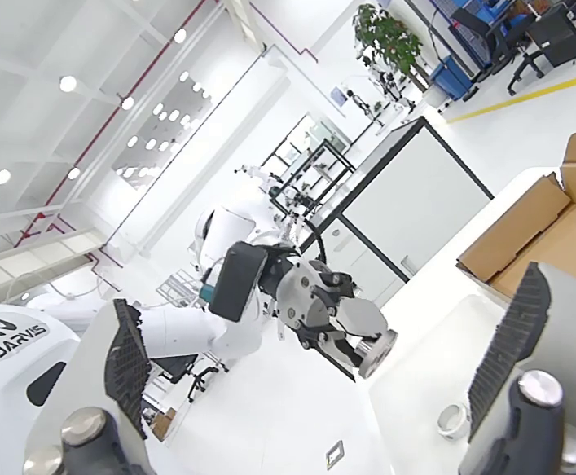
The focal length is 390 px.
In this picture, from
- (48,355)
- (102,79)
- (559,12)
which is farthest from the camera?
(102,79)

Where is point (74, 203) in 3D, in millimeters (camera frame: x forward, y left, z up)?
(6406, 3263, 481)

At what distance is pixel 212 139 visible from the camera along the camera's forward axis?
20.110 ft

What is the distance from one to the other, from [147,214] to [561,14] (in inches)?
221.35

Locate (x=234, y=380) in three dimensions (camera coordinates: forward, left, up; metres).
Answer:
(4.266, 0.632, -1.582)

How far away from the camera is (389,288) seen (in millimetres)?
1172

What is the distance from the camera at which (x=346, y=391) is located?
7.701 ft

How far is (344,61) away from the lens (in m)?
5.877

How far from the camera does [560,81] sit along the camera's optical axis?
302.0 cm

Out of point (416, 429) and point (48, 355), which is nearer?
point (48, 355)

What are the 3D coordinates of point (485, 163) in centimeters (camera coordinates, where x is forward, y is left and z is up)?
(301.1, -154.4, 59.0)

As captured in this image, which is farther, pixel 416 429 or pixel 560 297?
pixel 416 429

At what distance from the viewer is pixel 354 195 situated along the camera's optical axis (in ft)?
3.674

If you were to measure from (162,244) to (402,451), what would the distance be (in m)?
6.176

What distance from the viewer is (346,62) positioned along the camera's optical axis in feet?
19.246

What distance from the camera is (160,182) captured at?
6202mm

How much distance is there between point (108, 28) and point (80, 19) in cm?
48.2

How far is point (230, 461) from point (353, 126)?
4702 mm

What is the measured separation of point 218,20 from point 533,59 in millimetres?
4447

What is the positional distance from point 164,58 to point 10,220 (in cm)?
308.7

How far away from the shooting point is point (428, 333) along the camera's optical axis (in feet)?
2.186

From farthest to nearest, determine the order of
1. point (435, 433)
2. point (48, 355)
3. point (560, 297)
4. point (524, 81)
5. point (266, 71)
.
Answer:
point (266, 71) → point (524, 81) → point (435, 433) → point (48, 355) → point (560, 297)

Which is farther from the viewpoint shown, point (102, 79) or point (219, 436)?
point (102, 79)
